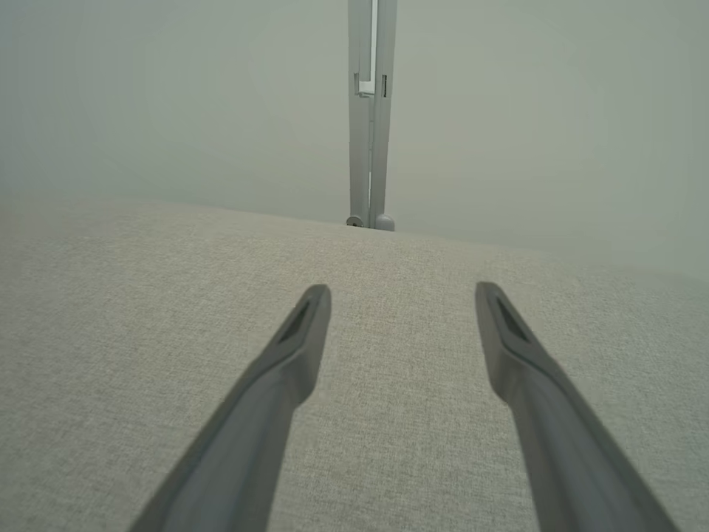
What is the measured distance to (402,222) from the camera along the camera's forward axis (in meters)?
0.600

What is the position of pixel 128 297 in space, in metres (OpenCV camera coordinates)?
(-0.180, 0.025, 0.305)

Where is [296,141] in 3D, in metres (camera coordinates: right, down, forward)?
(-0.089, -0.194, 0.574)

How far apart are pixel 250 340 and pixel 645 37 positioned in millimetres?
562

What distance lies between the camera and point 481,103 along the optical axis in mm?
485

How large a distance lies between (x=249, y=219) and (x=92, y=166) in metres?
0.484

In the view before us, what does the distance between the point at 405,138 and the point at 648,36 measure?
32.8 centimetres

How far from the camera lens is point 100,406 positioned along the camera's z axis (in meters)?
0.223

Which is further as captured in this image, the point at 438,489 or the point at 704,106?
the point at 704,106

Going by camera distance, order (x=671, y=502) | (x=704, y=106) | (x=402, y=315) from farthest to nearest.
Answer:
1. (x=704, y=106)
2. (x=402, y=315)
3. (x=671, y=502)

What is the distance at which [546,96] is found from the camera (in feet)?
1.515

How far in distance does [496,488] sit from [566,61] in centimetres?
49.9

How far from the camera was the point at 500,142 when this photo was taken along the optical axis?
50.4 centimetres

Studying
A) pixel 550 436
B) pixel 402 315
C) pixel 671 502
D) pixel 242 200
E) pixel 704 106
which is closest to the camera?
pixel 550 436

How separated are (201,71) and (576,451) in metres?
0.652

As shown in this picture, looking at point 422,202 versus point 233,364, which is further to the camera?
point 422,202

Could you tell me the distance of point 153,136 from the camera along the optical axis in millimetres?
643

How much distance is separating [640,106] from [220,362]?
1.894ft

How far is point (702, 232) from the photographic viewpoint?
0.495 meters

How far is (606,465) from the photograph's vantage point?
55 millimetres

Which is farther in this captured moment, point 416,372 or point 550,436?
point 416,372

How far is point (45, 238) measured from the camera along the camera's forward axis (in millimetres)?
385

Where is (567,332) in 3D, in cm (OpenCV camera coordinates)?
(17.2, 5.4, 27.8)
